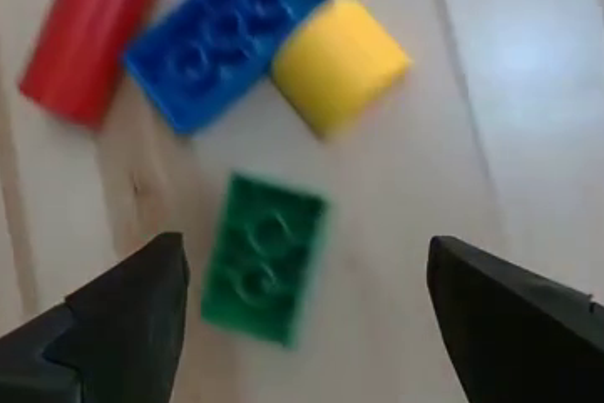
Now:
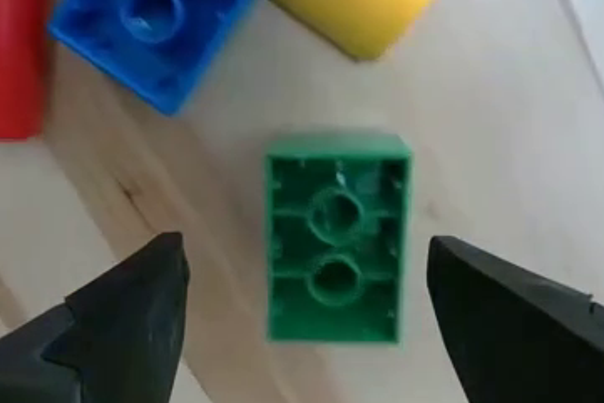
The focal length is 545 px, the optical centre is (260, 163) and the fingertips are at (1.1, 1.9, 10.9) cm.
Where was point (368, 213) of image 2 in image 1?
[290, 237]
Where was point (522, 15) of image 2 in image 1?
[438, 130]
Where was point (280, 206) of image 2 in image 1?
[232, 216]
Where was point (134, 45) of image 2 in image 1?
[171, 84]
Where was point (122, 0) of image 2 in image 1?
[173, 54]
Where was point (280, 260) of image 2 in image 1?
[221, 256]
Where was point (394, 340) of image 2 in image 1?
[285, 344]
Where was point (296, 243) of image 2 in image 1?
[235, 248]
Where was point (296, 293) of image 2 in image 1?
[225, 286]
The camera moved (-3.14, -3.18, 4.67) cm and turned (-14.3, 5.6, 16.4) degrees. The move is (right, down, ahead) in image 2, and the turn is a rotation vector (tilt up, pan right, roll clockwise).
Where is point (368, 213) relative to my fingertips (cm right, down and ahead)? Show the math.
Same point in image 1: (290, 237)
Lens distortion: small
With the camera's turn undone = (290, 237) rotated by (14.3, -5.6, -16.4) degrees = (237, 98)
Parallax in x = 237 - 368 = -131 px
Pixels from centre = 237 - 260 = -23 px
Depth = (focal length × move right - pixels from centre × move ahead) / parallax = (545 × (-3.14) - (-23) × 4.67) / (-131) = (-1711.3 - (-107.41)) / (-131) = -1603.89 / (-131) = 12.2 cm
Right of the camera = (x - centre x) × depth / focal length = (368 - 260) × 12.2 / 545 = 2.4 cm
Down from the camera = (y - centre y) × depth / focal length = (213 - 163) × 12.2 / 545 = 1.1 cm
Offset = (right, down, depth) - fingertips = (2.4, 1.1, 12.2) - (1.1, 1.9, 10.9) = (1.3, -0.8, 1.3) cm
Is that point where the fingertips would close? maybe
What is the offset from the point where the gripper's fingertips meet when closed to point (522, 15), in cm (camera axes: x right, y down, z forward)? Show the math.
Same point in image 1: (438, 130)
Lens distortion: small
With the camera's turn undone = (438, 130) rotated by (14.3, -5.6, -16.4) degrees = (353, -51)
Parallax in x = 353 - 522 = -169 px
Pixels from centre = 353 - 260 = 93 px
Depth = (focal length × move right - pixels from centre × move ahead) / parallax = (545 × (-3.14) - 93 × 4.67) / (-169) = (-1711.3 - 434.31) / (-169) = -2145.61 / (-169) = 12.7 cm
Right of the camera = (x - centre x) × depth / focal length = (522 - 260) × 12.7 / 545 = 6.1 cm
Down from the camera = (y - centre y) × depth / focal length = (15 - 163) × 12.7 / 545 = -3.4 cm
Offset = (right, down, depth) - fingertips = (6.1, -3.4, 12.7) - (1.1, 1.9, 10.9) = (5.0, -5.3, 1.8) cm
Is that point where the fingertips would close? no
